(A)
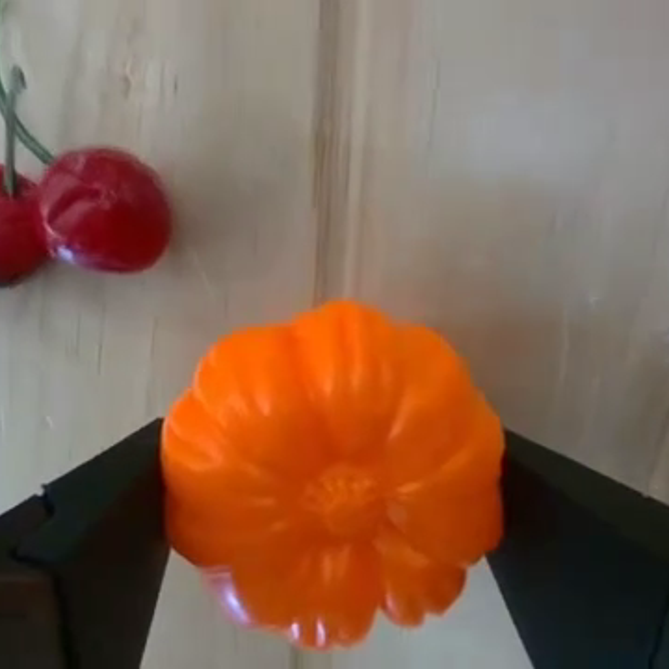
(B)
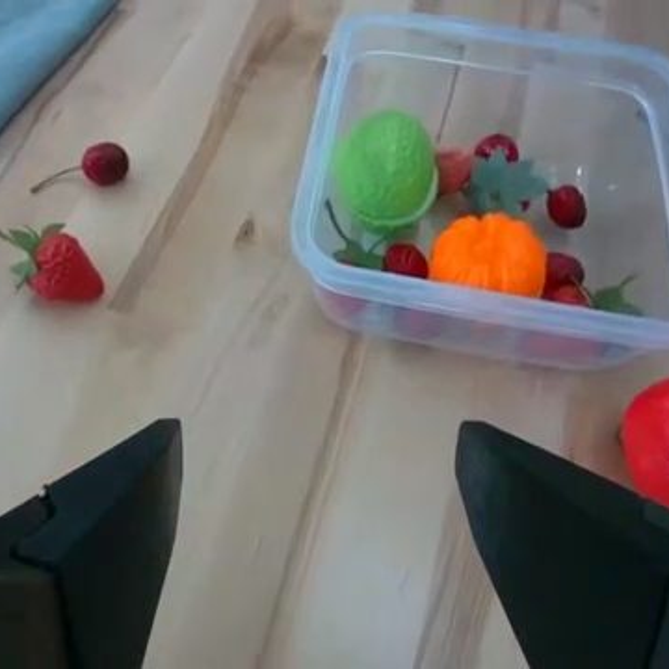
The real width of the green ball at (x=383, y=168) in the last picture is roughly 5.5 cm.
